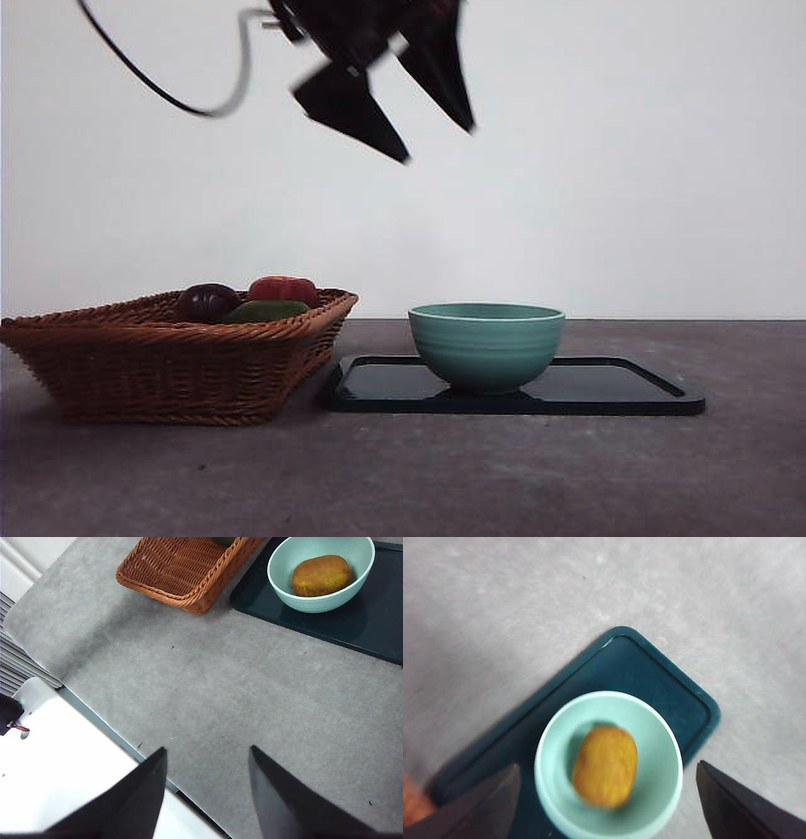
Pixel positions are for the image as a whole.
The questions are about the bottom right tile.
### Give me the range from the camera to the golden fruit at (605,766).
Approx. 10.5 inches

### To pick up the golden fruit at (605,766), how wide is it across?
Approx. 2.1 inches

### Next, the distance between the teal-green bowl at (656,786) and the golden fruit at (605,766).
Approx. 2.0 inches

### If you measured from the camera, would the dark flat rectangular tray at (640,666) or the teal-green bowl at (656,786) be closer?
The teal-green bowl

